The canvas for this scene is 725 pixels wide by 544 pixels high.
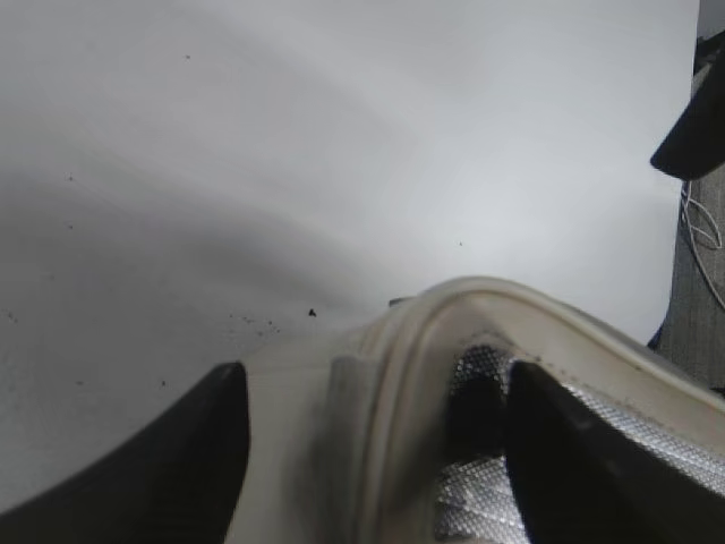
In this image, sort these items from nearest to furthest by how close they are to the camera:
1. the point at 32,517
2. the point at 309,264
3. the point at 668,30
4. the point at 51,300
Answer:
the point at 32,517, the point at 51,300, the point at 309,264, the point at 668,30

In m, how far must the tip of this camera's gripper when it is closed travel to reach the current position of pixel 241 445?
0.028

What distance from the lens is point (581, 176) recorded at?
328 mm

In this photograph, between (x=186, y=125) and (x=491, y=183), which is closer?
(x=186, y=125)

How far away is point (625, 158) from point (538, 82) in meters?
0.075

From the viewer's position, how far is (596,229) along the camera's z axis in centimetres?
32.6

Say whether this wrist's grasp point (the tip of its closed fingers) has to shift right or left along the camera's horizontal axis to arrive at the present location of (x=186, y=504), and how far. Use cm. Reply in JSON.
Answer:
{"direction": "left", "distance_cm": 2.9}

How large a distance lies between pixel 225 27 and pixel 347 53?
0.186 ft

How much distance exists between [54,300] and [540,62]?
11.00 inches

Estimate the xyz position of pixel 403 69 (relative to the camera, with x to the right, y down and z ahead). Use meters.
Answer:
(0.021, -0.091, 0.278)

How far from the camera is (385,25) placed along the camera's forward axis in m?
0.278

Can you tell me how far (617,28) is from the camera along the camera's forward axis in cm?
36.0

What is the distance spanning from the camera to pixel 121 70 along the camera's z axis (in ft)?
0.725

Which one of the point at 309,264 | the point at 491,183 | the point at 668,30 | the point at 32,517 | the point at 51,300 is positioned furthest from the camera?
the point at 668,30

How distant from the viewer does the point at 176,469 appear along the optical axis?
0.081m

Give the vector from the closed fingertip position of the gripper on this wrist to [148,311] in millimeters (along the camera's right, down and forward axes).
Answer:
(-83, -14, 90)

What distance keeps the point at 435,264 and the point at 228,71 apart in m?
0.127

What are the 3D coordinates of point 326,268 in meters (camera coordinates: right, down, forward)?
(-0.016, 0.006, 0.242)

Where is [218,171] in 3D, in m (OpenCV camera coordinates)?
(-0.059, -0.034, 0.230)

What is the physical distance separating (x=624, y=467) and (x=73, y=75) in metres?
0.222

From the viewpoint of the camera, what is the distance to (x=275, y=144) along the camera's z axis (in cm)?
24.3

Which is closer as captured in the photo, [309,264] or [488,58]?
[309,264]

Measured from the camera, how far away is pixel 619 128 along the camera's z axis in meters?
0.347

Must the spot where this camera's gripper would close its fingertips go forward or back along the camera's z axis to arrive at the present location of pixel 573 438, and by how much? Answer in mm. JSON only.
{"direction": "back", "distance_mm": 33}

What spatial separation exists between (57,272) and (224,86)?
0.327 feet

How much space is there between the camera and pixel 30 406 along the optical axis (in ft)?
0.621

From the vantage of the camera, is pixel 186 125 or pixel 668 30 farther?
pixel 668 30
